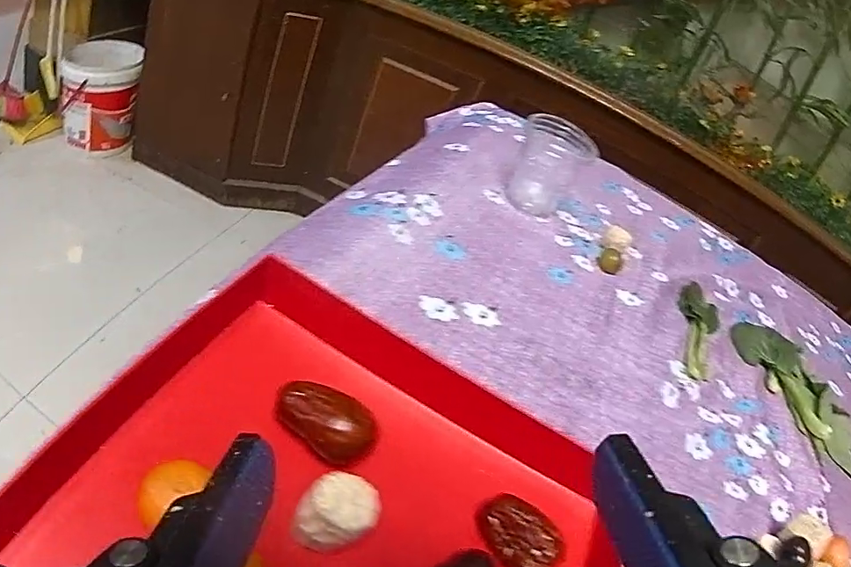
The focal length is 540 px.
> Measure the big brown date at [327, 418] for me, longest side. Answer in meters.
0.047 meters
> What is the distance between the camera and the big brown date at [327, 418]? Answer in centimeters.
23.5 centimeters
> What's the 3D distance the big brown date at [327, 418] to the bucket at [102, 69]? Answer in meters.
1.734 meters
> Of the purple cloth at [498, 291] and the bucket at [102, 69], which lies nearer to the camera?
the purple cloth
